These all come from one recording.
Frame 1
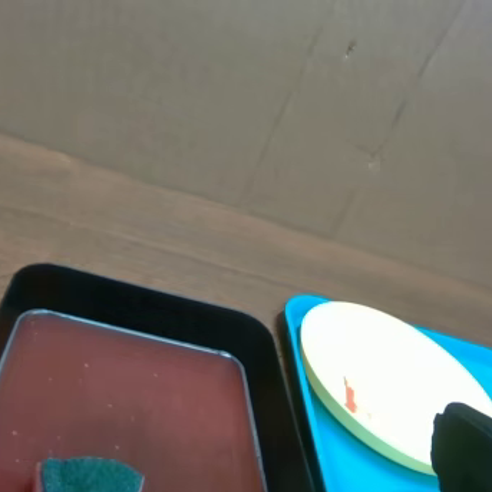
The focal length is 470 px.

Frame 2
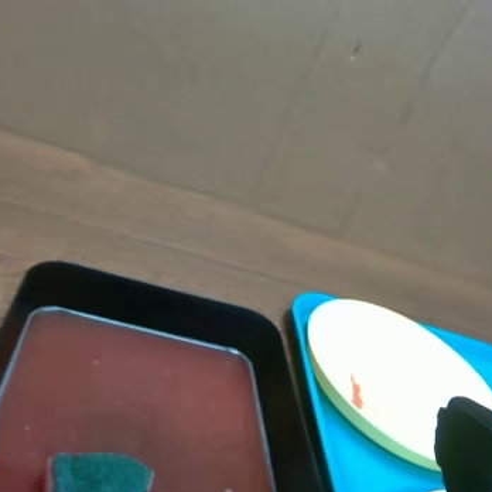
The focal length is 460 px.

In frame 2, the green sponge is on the left.
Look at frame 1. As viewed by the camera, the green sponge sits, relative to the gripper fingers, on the left.
